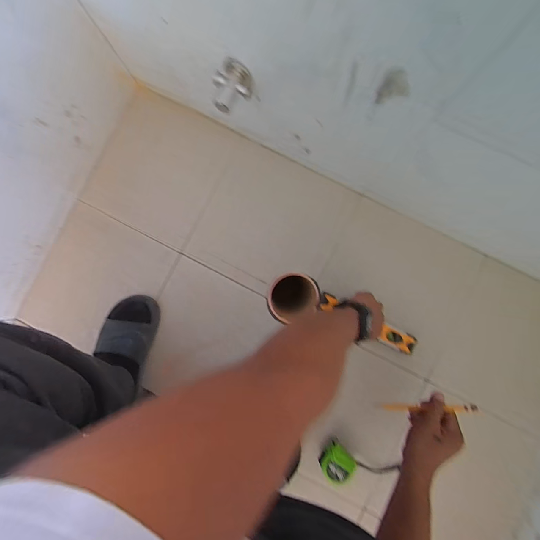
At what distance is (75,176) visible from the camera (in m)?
0.582

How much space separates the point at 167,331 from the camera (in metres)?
0.598

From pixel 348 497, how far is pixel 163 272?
2.050ft

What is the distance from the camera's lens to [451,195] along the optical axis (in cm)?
41.0

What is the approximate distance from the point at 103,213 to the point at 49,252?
144mm

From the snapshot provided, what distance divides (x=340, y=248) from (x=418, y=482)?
16.40 inches

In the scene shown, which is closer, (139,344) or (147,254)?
(139,344)

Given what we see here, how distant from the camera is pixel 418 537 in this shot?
0.362m

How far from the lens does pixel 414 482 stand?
38.8 cm

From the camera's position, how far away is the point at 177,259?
60.6 cm

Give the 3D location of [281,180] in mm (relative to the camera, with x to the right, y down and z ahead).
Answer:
(25, -202, 616)

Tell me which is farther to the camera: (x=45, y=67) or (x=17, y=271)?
(x=17, y=271)

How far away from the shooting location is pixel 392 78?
0.306 meters

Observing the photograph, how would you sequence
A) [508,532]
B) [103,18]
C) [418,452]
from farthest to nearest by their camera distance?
[508,532], [103,18], [418,452]

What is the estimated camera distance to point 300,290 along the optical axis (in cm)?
85.9

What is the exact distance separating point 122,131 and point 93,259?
291mm

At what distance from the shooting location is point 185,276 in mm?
610

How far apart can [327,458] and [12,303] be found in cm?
73.6

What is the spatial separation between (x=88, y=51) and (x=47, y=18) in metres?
0.073

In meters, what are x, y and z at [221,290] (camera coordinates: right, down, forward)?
(-0.107, 0.047, 0.611)

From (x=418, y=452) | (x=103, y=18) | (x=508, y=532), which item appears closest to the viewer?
(x=418, y=452)

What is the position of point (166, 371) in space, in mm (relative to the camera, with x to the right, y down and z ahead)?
(-219, 216, 581)

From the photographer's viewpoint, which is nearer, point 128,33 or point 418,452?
point 418,452
